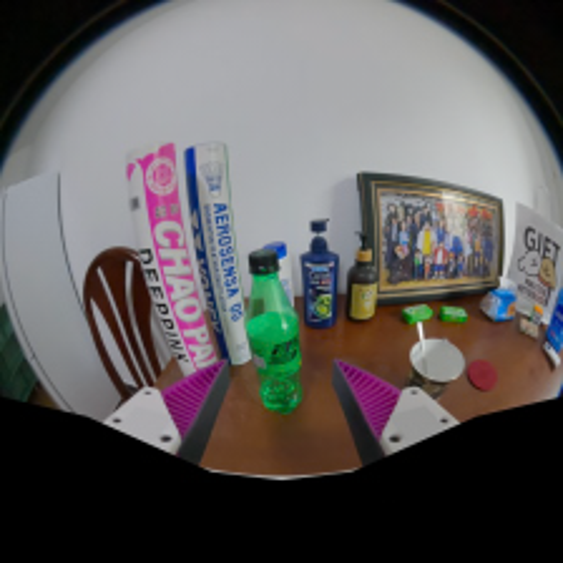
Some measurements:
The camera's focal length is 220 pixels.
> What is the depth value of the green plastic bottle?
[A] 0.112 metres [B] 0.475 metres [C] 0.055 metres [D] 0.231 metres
D
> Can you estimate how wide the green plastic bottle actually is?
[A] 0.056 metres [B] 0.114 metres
A
